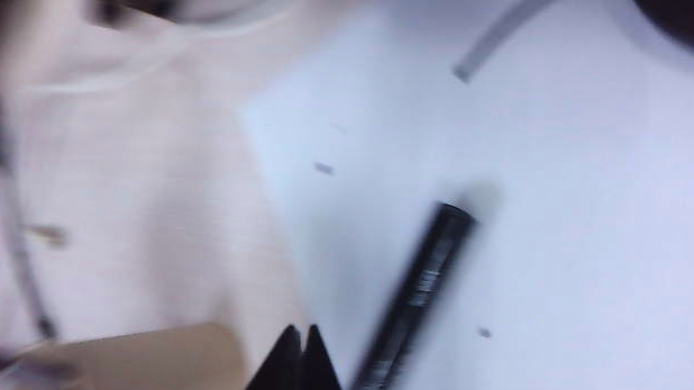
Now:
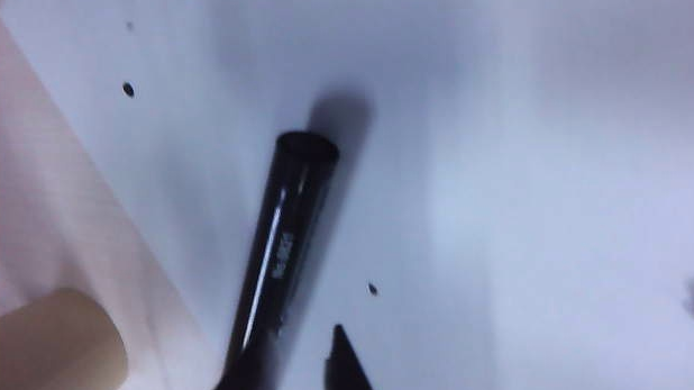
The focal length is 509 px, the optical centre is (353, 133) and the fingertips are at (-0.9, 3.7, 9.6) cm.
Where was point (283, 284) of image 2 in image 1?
[420, 312]
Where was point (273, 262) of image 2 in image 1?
[415, 292]
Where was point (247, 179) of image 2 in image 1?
[395, 242]
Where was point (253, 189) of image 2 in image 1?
[399, 250]
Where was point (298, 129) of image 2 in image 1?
[447, 203]
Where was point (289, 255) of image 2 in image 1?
[430, 288]
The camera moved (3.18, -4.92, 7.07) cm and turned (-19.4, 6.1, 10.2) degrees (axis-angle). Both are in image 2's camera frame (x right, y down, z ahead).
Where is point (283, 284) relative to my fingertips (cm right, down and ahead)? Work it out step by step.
In image 1: (420, 312)
Lens distortion: small
Corrected for the turn = (420, 312) rotated by (19.4, -6.1, -10.2) degrees = (377, 124)
Shift in y = 124 - 284 = -160 px
Pixels from centre = 124 - 133 = -9 px
Depth = (focal length * move down - pixels from centre * move ahead) / shift = (509 * (-4.92) - (-9) * 7.07) / (-160) = (-2504.28 - (-63.63)) / (-160) = -2440.65 / (-160) = 15.3 cm
Right of the camera = (x - centre x) * depth / focal length = (283 - 353) * 15.3 / 509 = -2.1 cm
Down from the camera = (y - centre y) * depth / focal length = (284 - 133) * 15.3 / 509 = 4.5 cm
Offset = (right, down, depth) - fingertips = (-2.1, 4.5, 15.3) - (-0.9, 3.7, 9.6) = (-1.2, 0.8, 5.7) cm
Between the fingers? no
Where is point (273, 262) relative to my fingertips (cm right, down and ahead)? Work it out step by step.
In image 1: (415, 292)
Lens distortion: small
Corrected for the turn = (415, 292) rotated by (19.4, -6.1, -10.2) degrees = (370, 107)
Shift in y = 107 - 262 = -155 px
Pixels from centre = 107 - 133 = -26 px
Depth = (focal length * move down - pixels from centre * move ahead) / shift = (509 * (-4.92) - (-26) * 7.07) / (-155) = (-2504.28 - (-183.82)) / (-155) = -2320.46 / (-155) = 15.0 cm
Right of the camera = (x - centre x) * depth / focal length = (273 - 353) * 15.0 / 509 = -2.4 cm
Down from the camera = (y - centre y) * depth / focal length = (262 - 133) * 15.0 / 509 = 3.8 cm
Offset = (right, down, depth) - fingertips = (-2.4, 3.8, 15.0) - (-0.9, 3.7, 9.6) = (-1.5, 0.1, 5.4) cm
Between the fingers? no
